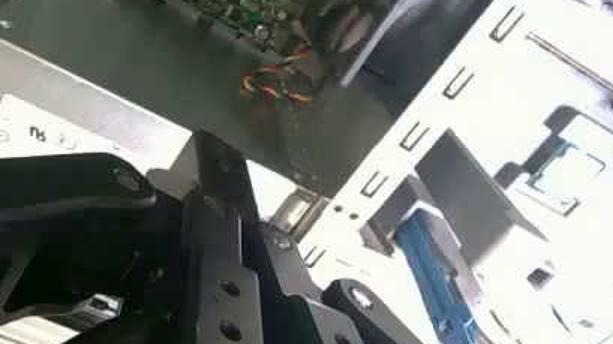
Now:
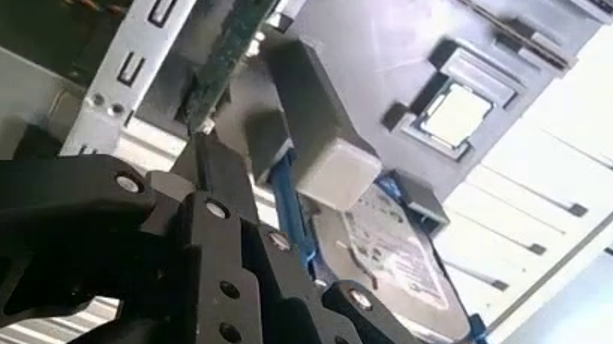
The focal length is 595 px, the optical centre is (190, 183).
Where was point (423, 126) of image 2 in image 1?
[537, 184]
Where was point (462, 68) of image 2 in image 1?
[579, 132]
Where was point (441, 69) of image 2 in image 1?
[558, 134]
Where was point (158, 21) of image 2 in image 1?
[407, 147]
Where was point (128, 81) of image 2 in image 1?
[369, 195]
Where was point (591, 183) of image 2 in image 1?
out of view
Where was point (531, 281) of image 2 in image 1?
out of view
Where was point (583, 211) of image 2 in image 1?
out of view
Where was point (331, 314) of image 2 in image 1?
on the gripper
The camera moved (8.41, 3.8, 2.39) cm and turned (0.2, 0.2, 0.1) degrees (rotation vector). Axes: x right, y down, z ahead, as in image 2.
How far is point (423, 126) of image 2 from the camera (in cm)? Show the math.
Match in image 1: (537, 184)
Lens distortion: small
Corrected for the turn = (537, 184) rotated by (-0.2, -0.2, -0.1) degrees = (534, 185)
Shift in x = 534 - 423 = 111 px
Pixels from centre = 534 - 190 = 344 px
Depth = (focal length · move right - pixels from centre · move ahead) / shift = (595 · 8.41 - 344 · 2.39) / 111 = (5003.95 - 822.16) / 111 = 4181.79 / 111 = 37.7 cm
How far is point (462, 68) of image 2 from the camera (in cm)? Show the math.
Match in image 1: (579, 132)
Lens distortion: small
Corrected for the turn = (579, 132) rotated by (-0.2, -0.2, -0.1) degrees = (576, 134)
Shift in x = 576 - 462 = 114 px
Pixels from centre = 576 - 190 = 386 px
Depth = (focal length · move right - pixels from centre · move ahead) / shift = (595 · 8.41 - 386 · 2.39) / 114 = (5003.95 - 922.54) / 114 = 4081.41 / 114 = 35.8 cm
